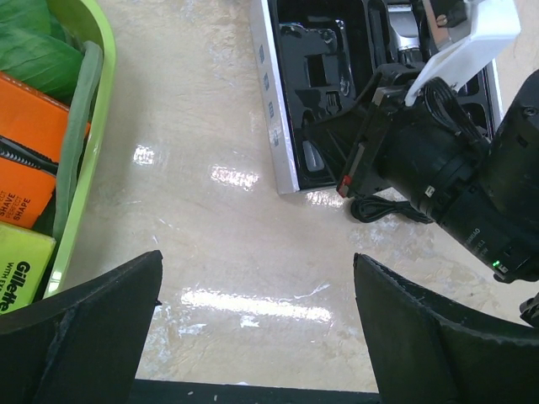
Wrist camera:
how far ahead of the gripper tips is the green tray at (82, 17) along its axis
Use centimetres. About 20.8 centimetres, forward only.
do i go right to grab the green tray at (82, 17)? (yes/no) no
